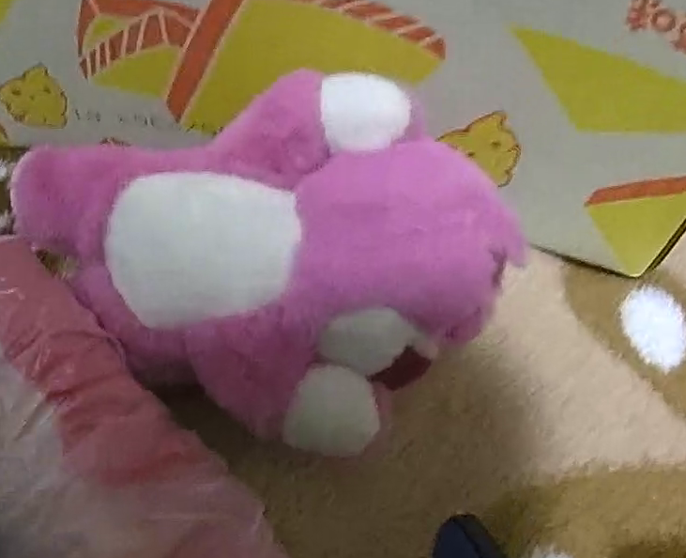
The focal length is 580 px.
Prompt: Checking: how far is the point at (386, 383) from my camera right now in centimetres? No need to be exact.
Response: about 11 cm

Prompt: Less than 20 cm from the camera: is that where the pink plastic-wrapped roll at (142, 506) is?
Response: yes

